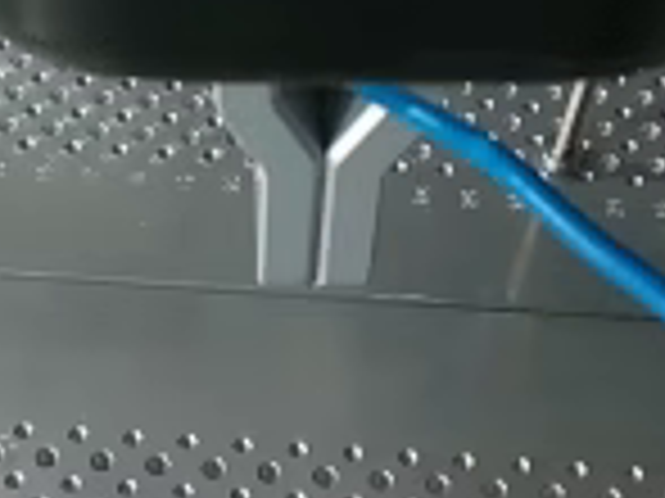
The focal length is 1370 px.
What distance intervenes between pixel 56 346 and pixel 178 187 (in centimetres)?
9.2

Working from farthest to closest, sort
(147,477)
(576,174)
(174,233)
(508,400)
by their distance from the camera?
(576,174)
(174,233)
(508,400)
(147,477)

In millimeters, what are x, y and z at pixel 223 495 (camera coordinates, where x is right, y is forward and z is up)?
(-38, 486, -87)

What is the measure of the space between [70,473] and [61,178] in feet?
0.455

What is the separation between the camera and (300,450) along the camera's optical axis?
50.4 centimetres

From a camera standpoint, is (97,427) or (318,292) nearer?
(97,427)

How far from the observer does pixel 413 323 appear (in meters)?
0.540

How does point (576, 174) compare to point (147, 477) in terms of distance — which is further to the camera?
point (576, 174)

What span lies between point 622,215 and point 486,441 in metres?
0.128

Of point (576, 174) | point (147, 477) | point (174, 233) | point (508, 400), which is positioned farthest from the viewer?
point (576, 174)

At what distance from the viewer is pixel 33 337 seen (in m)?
0.519

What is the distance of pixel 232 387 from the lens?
51.5 cm

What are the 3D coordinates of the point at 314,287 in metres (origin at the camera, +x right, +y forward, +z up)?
(-0.007, 0.547, -0.015)

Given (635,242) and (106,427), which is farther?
(635,242)

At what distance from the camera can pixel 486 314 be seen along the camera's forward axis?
0.546 metres

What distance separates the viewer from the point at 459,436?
0.510 m

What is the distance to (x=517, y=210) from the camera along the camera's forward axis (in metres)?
0.579

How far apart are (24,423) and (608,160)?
27.2 cm

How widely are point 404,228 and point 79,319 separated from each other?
139mm

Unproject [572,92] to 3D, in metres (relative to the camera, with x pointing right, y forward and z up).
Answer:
(0.098, 0.574, 0.065)

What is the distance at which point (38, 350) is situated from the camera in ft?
1.692

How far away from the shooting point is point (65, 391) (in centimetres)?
50.6

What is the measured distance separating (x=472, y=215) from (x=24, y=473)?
212 mm
